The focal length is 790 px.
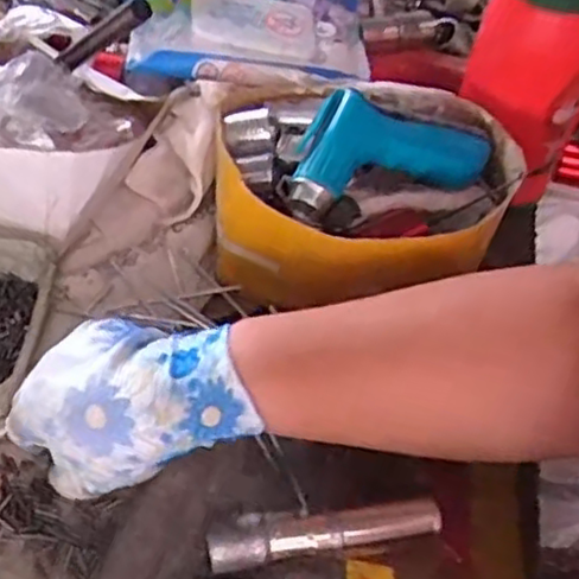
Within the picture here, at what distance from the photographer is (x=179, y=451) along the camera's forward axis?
0.368 m

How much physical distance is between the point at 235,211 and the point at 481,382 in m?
0.178

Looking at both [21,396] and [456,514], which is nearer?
[21,396]

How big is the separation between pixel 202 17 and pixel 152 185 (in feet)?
0.429

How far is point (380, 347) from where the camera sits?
0.378 meters

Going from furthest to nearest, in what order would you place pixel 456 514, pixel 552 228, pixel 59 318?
1. pixel 552 228
2. pixel 59 318
3. pixel 456 514

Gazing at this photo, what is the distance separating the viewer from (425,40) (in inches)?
27.85

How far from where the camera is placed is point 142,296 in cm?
51.1

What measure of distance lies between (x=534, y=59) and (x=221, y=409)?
34.6cm

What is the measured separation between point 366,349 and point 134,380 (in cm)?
11.0

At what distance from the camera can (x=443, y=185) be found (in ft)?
1.735

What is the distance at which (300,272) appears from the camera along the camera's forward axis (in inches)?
19.13

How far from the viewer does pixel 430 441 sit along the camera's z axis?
405 mm

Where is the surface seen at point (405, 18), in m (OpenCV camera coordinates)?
(0.096, -0.233, 0.706)

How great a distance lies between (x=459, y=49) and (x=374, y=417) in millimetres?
436

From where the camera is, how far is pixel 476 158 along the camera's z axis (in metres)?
0.523

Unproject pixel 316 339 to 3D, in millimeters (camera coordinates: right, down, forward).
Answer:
(11, 24, 374)

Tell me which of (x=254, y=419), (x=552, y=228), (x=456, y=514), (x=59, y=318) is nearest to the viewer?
(x=254, y=419)

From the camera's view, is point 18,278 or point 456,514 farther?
point 18,278

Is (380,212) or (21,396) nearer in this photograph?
(21,396)

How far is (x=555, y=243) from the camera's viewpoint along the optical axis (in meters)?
0.958

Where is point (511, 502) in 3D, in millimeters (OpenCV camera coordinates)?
(125, 123, 470)

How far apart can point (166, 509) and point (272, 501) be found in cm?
5.9
